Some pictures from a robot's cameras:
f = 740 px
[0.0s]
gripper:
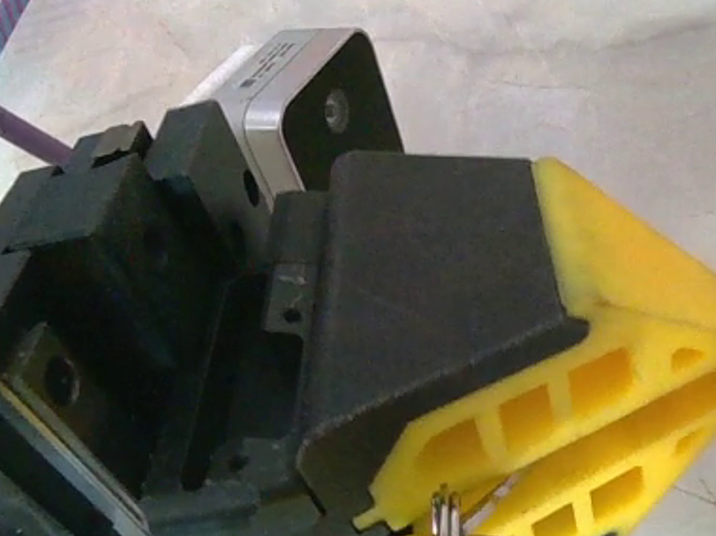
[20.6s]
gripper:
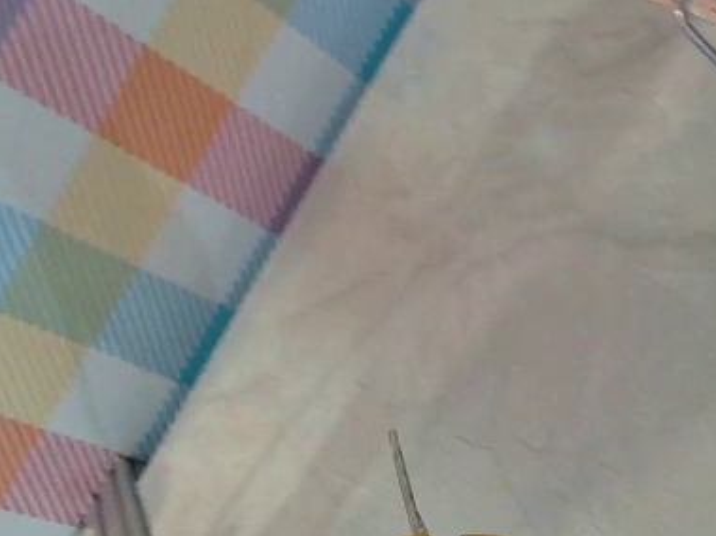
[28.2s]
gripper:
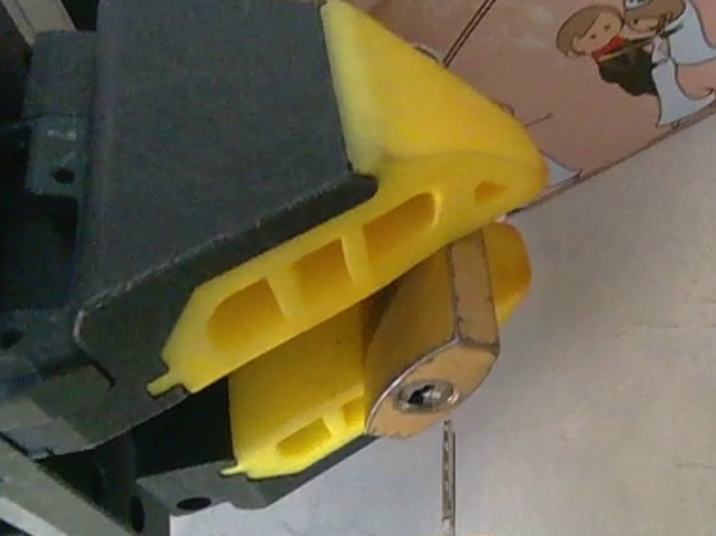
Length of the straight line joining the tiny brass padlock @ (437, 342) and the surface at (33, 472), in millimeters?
Around 57 mm.
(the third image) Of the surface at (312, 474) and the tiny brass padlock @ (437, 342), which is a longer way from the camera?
The surface at (312, 474).
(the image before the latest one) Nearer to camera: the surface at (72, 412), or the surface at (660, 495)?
The surface at (660, 495).
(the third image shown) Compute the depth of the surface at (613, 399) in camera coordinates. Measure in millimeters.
Around 146 mm.
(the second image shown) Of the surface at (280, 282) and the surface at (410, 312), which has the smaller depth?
The surface at (410, 312).
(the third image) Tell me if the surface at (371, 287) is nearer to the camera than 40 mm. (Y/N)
N.
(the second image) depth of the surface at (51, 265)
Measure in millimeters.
Around 675 mm.
